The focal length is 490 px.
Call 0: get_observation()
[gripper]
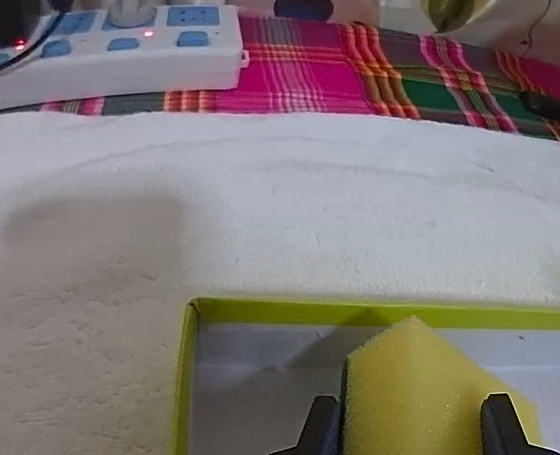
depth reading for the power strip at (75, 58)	25.3 cm
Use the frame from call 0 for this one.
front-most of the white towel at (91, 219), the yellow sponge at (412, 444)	the yellow sponge
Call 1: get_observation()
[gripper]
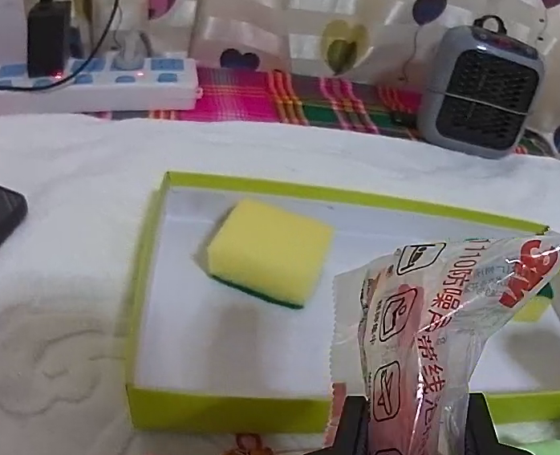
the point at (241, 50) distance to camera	54.0 cm
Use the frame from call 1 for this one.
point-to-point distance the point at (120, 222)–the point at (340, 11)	36.1 cm
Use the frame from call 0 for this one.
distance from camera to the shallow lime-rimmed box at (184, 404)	11.6 cm
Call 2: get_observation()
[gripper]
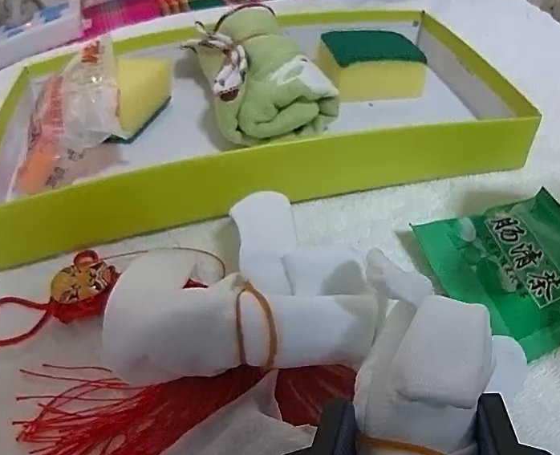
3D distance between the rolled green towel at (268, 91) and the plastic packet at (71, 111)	9.4 cm
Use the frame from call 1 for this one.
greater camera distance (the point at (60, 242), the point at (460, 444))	the point at (60, 242)
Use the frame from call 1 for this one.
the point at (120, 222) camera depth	30.8 cm
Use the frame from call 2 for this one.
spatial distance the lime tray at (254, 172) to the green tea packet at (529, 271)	11.9 cm
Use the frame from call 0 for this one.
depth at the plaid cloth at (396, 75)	33.2 cm
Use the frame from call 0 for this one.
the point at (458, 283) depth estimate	19.2 cm
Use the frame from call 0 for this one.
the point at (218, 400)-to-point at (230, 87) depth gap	14.3 cm
